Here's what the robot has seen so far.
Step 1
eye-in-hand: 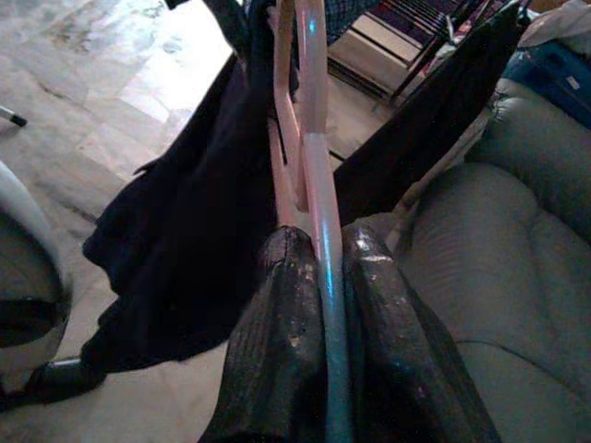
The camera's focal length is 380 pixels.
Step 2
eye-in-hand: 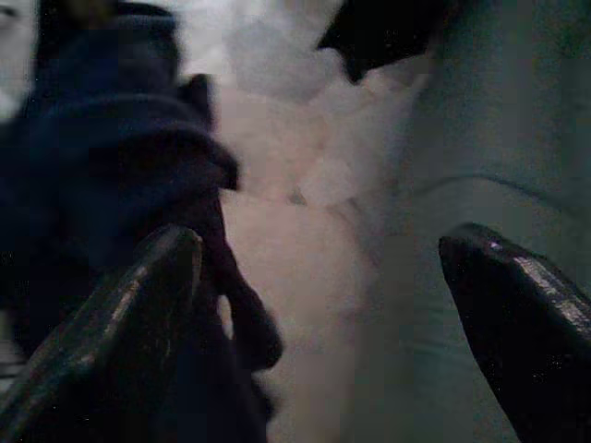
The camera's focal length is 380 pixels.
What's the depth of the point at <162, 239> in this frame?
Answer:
About 8.6 cm.
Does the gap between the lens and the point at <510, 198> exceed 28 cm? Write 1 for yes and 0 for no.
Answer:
1
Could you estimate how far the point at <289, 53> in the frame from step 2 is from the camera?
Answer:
101.0 cm or so.
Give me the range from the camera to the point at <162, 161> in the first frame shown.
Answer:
Depth: 27.3 cm.
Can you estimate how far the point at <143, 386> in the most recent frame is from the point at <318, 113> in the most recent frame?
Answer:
Roughly 95.1 cm.
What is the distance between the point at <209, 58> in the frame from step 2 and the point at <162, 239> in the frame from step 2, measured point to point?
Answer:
About 97.1 cm, straight-line.
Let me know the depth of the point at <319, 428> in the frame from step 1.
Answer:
6.1 cm, roughly.
